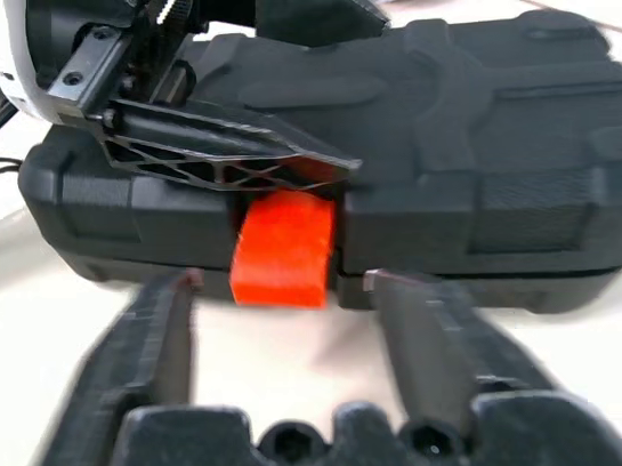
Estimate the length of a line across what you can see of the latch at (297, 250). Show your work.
Real size ~ 3.1 cm
Edge pixels: (235, 245), (332, 253)
Size in pixels = sqrt((332 - 235)**2 + (253 - 245)**2) = 97 px
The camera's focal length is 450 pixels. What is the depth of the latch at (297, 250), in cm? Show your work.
Depth = focal length * real size / size in pixels = 450 * 3.1 / 97 = 14.4 cm
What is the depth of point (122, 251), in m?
0.18
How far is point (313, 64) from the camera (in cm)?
17.6
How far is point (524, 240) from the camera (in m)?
0.14
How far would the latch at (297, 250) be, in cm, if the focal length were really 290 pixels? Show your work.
Depth = focal length * real size / size in pixels = 290 * 3.1 / 97 = 9.3 cm
